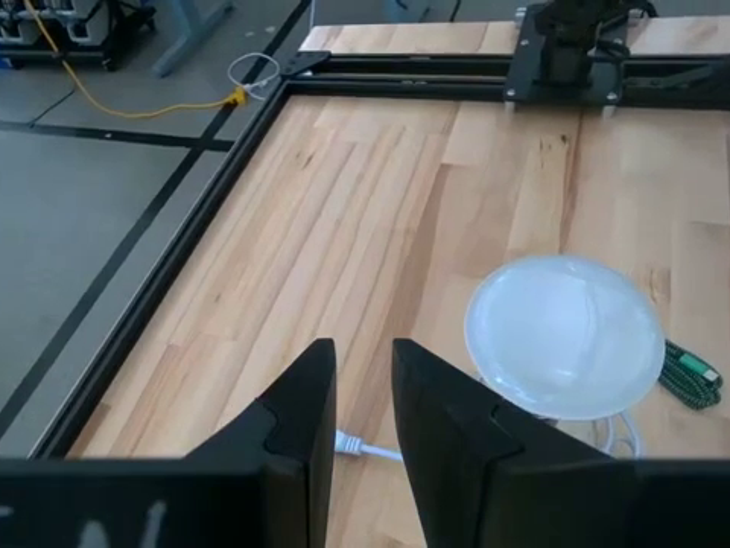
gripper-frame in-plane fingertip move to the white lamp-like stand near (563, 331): 11.1 cm right, 5.4 cm down
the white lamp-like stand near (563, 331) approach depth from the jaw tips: 12.7 cm
